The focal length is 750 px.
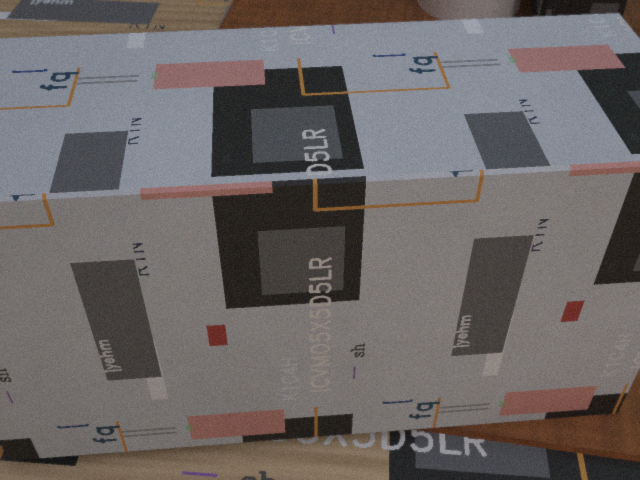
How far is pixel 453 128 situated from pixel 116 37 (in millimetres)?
88

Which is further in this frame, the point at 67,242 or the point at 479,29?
the point at 479,29

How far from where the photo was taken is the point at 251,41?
0.187 meters

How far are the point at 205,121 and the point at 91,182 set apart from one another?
0.094ft

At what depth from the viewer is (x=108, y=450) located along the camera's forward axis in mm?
204

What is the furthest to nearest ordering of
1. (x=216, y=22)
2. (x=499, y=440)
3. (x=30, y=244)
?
(x=216, y=22) > (x=499, y=440) > (x=30, y=244)

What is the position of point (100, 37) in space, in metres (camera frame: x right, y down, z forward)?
(-0.055, -0.051, 0.188)

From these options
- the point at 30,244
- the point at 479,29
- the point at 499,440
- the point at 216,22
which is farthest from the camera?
the point at 216,22

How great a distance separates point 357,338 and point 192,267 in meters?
0.046

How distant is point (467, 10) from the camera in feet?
1.246

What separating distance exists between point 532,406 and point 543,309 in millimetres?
41

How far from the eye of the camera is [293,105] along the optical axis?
0.166 metres

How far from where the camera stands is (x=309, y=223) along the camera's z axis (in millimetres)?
154

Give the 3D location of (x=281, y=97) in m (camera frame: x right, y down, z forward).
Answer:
(-0.009, -0.032, 0.168)

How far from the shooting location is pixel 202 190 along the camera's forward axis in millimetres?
146

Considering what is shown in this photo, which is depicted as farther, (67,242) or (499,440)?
(499,440)

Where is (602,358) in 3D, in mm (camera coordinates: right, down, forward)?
(73, 31, 195)

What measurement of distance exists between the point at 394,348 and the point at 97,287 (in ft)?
0.236

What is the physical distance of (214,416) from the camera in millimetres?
198

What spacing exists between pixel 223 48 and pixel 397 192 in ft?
0.209

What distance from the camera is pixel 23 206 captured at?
0.473 ft

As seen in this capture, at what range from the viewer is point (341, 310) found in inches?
6.82
